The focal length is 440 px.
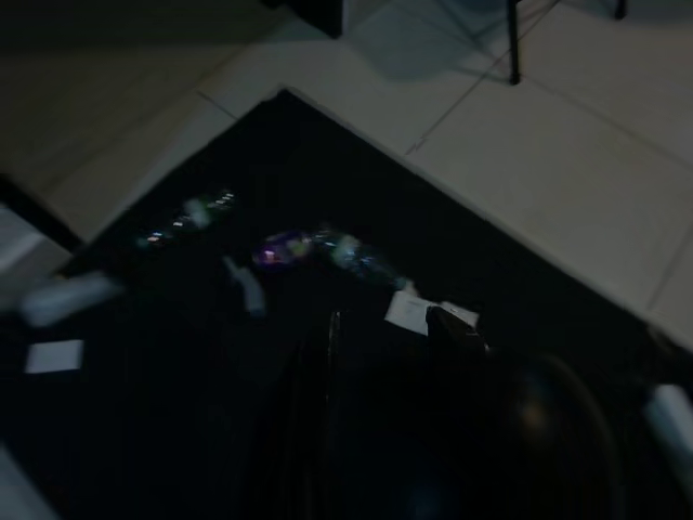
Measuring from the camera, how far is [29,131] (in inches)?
38.20

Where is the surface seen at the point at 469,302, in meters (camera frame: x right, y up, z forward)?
(0.221, -0.075, 0.801)

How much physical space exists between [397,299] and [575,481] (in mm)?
717

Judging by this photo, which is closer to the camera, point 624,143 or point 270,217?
point 270,217

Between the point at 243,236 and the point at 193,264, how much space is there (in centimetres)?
10.6

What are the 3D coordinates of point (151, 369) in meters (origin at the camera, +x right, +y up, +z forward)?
(-0.331, -0.184, 0.750)

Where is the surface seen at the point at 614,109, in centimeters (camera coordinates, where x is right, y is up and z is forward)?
(61.6, 34.8, 100.9)

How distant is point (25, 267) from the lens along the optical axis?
775mm

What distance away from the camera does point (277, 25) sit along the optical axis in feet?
3.690

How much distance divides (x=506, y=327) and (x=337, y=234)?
34.3 cm

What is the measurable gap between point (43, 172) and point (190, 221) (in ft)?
1.205

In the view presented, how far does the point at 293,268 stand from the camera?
2.706ft

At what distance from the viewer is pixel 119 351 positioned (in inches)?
30.05

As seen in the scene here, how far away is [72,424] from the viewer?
2.353 ft

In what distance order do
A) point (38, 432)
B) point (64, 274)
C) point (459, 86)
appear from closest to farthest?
point (38, 432) < point (64, 274) < point (459, 86)

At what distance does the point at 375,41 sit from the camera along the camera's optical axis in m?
1.099

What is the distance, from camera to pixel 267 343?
767 mm

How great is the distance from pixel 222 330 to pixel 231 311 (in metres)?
0.037

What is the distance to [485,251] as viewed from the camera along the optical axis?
0.846 meters

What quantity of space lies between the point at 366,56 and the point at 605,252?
2.292 feet

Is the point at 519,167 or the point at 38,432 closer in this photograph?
the point at 38,432

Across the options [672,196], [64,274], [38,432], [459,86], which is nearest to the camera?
[38,432]
